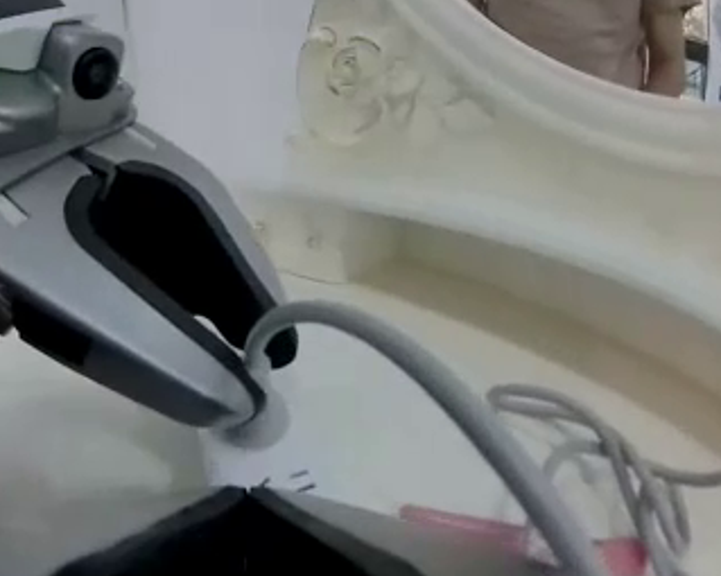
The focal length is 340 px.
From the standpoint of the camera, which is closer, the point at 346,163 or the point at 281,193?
the point at 281,193

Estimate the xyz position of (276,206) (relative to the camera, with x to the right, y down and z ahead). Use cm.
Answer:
(-7.6, -7.8, 31.3)

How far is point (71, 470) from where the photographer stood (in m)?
0.123

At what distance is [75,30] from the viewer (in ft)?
0.228

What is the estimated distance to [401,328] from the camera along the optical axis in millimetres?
278

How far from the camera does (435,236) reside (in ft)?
1.218

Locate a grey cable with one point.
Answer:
[475,412]

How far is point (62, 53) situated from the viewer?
0.067 m

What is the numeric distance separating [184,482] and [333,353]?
0.440 feet

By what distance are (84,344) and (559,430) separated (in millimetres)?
237

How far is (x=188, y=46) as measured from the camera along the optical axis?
532 mm

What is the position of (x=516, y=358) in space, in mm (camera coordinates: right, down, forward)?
(117, 49, 255)

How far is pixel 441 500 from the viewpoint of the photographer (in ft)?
0.500

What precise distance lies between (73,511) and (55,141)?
0.552 ft

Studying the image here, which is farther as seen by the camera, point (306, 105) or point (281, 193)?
point (306, 105)

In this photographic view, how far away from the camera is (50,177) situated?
0.247 ft

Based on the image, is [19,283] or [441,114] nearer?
[19,283]

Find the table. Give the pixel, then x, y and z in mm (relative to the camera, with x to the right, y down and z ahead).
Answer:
(87, 477), at (-136, 101, 123)

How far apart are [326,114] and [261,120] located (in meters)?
0.162
